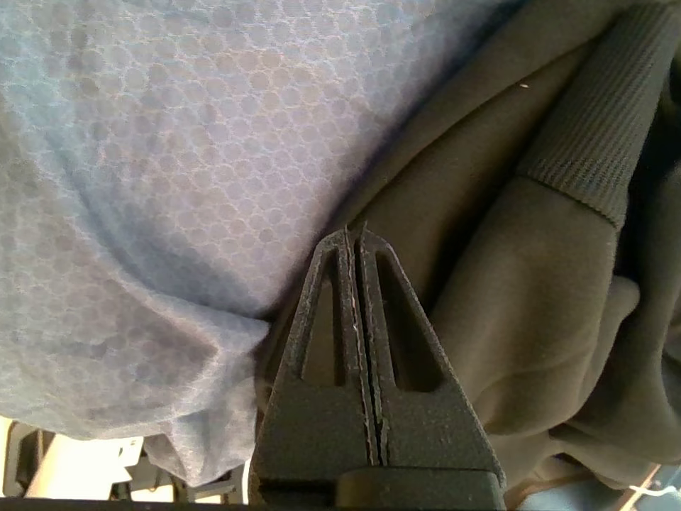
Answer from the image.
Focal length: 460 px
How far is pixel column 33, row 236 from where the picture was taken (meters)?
about 0.163 meters
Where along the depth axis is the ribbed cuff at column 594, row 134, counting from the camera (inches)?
about 6.2 inches
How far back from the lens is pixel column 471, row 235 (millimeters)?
about 176 millimeters
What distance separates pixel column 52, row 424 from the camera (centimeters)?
about 21.5 centimeters
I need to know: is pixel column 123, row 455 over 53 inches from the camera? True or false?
false
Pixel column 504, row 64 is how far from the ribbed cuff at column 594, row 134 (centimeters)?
about 4.2 centimeters
